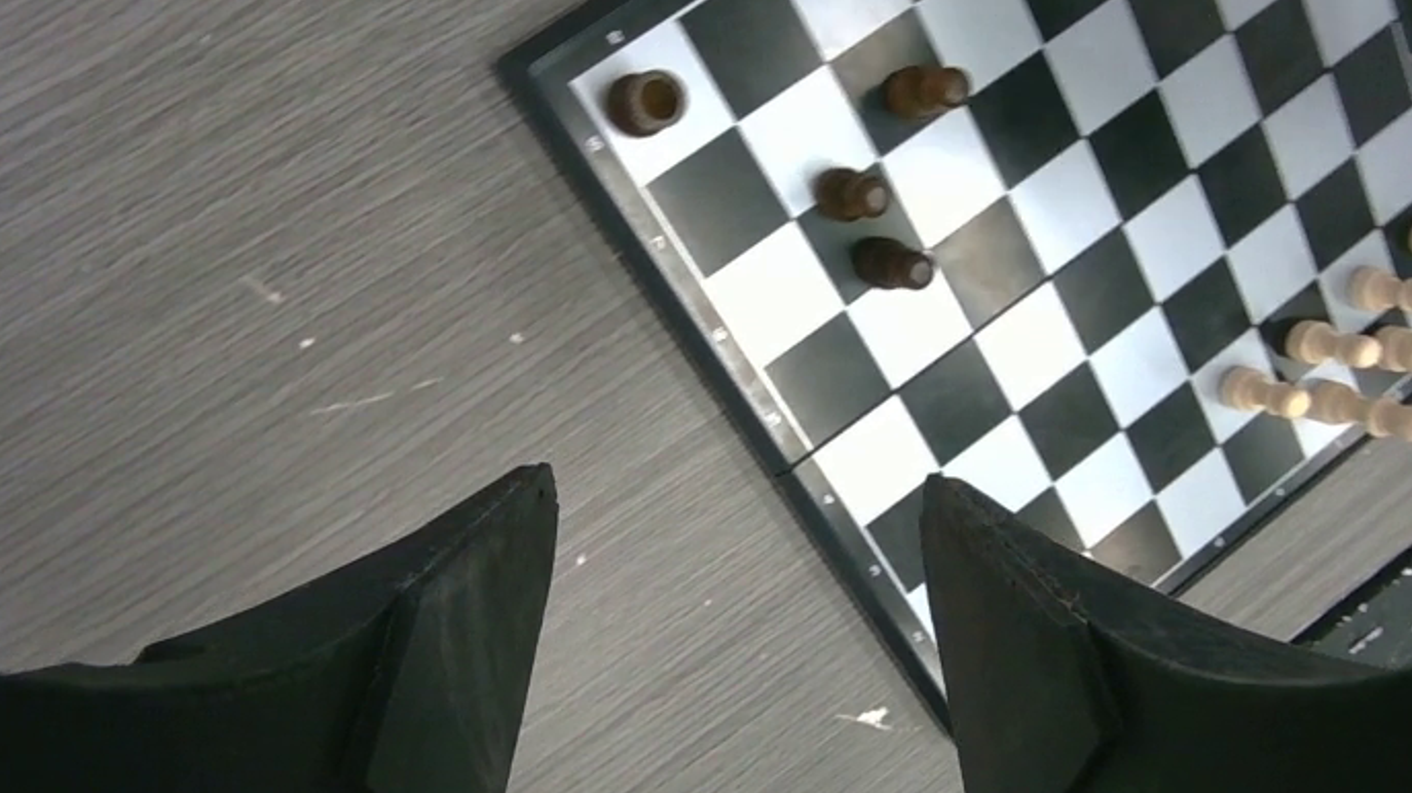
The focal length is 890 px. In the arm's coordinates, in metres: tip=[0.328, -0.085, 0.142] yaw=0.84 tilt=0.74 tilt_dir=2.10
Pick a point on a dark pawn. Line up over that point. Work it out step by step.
Dark pawn: at (893, 268)
Spot straight below the gripper: (623, 366)
Error right in the picture: about 0.072 m
Error up in the picture: about 0.030 m
Picture right, in the arm's axes = (cos(yaw), sin(yaw)) = (cos(0.84), sin(0.84)) = (0.667, 0.745)
Picture up, in the arm's axes = (-sin(yaw), cos(yaw)) = (-0.745, 0.667)
Move = error right * picture right + error up * picture up = 0.072 * (0.667, 0.745) + 0.030 * (-0.745, 0.667) = (0.026, 0.074) m
Goal = tip + move = (0.328, -0.085) + (0.026, 0.074) = (0.354, -0.011) m
Length of the move = sqrt(0.026^2 + 0.074^2) = 0.078 m
Lined up before moving (within 0.02 m)? 0.078 >= 0.02, so no
